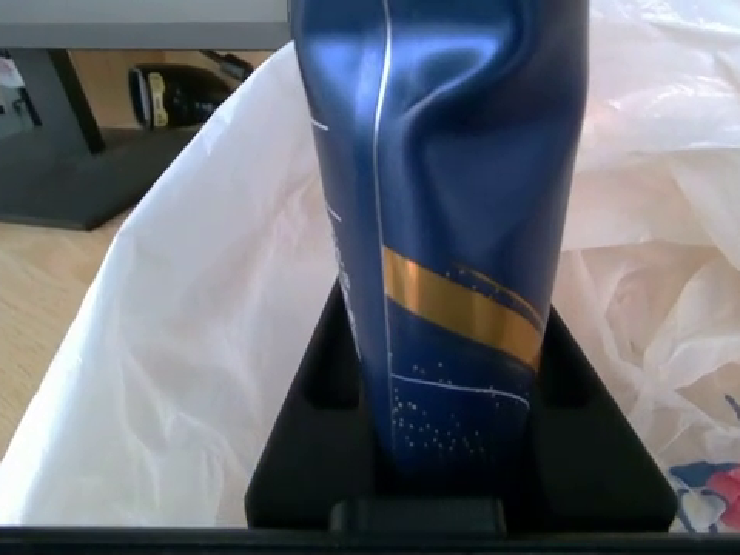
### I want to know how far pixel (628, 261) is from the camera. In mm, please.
Roughly 199 mm from the viewpoint.

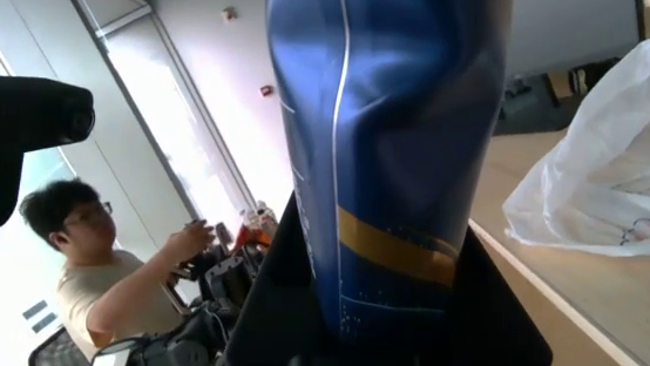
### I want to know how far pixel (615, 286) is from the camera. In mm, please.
Roughly 318 mm from the viewpoint.

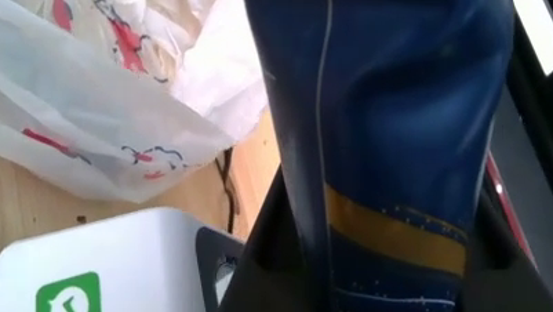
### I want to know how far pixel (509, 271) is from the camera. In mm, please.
Roughly 74 mm from the viewpoint.

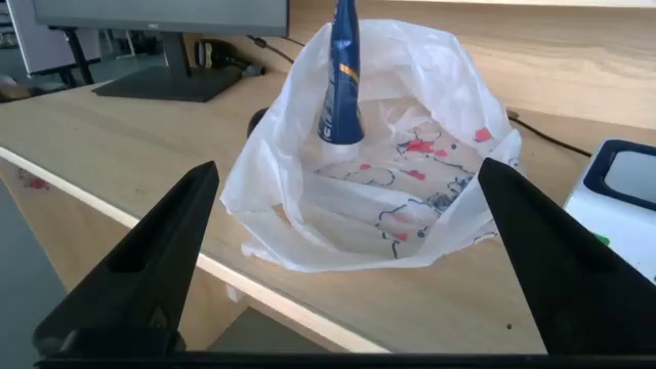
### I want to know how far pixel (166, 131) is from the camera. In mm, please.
Roughly 482 mm from the viewpoint.

